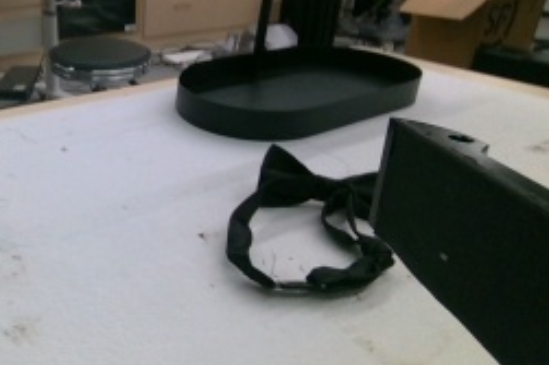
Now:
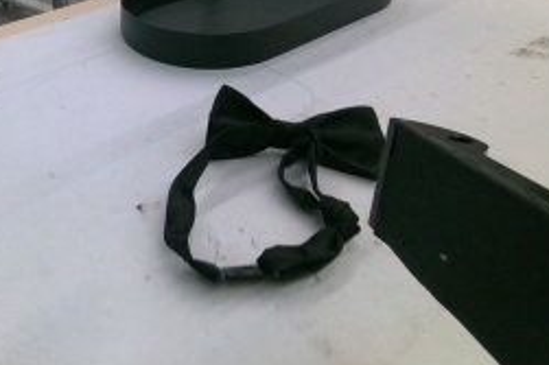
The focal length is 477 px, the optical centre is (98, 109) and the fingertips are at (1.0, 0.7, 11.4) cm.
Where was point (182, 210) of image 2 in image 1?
[241, 234]
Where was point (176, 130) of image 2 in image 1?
[228, 182]
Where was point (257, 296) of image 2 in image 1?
[306, 305]
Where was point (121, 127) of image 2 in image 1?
[181, 177]
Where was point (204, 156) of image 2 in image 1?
[256, 198]
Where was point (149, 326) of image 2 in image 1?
[216, 319]
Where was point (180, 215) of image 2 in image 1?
[240, 236]
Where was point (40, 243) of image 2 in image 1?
[118, 254]
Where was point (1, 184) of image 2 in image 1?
[81, 210]
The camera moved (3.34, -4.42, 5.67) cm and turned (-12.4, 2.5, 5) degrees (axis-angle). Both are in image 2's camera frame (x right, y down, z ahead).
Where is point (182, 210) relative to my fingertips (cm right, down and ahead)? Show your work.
Same point in image 1: (241, 234)
Lens distortion: small
Corrected for the turn = (241, 234) rotated by (12.4, -2.5, -5) degrees = (220, 116)
Parallax in y = 116 − 210 = -94 px
Pixels from centre = 116 − 109 = 7 px
Depth = (focal length × move down − pixels from centre × move ahead) ÷ parallax = (477 × (-4.42) − 7 × 5.67) ÷ (-94) = (-2108.34 − 39.69) ÷ (-94) = -2148.03 ÷ (-94) = 22.9 cm
Right of the camera = (x − centre x) × depth ÷ focal length = (182 − 98) × 22.9 ÷ 477 = 4.0 cm
Down from the camera = (y − centre y) × depth ÷ focal length = (210 − 109) × 22.9 ÷ 477 = 4.8 cm
From the fingertips = (right, down, depth) − fingertips = (4.0, 4.8, 22.9) − (1.0, 0.7, 11.4) = (3.0, 4.1, 11.5) cm
Between the fingers? no
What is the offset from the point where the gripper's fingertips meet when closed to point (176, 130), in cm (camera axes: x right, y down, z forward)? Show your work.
Same point in image 1: (228, 182)
Lens distortion: small
Corrected for the turn = (228, 182) rotated by (12.4, -2.5, -5) degrees = (206, 68)
Parallax in y = 68 − 130 = -62 px
Pixels from centre = 68 − 109 = -41 px
Depth = (focal length × move down − pixels from centre × move ahead) ÷ parallax = (477 × (-4.42) − (-41) × 5.67) ÷ (-62) = (-2108.34 − (-232.47)) ÷ (-62) = -1875.87 ÷ (-62) = 30.3 cm
Right of the camera = (x − centre x) × depth ÷ focal length = (176 − 98) × 30.3 ÷ 477 = 5.0 cm
Down from the camera = (y − centre y) × depth ÷ focal length = (130 − 109) × 30.3 ÷ 477 = 1.3 cm
From the fingertips = (right, down, depth) − fingertips = (5.0, 1.3, 30.3) − (1.0, 0.7, 11.4) = (4.0, 0.6, 18.9) cm
Between the fingers? no
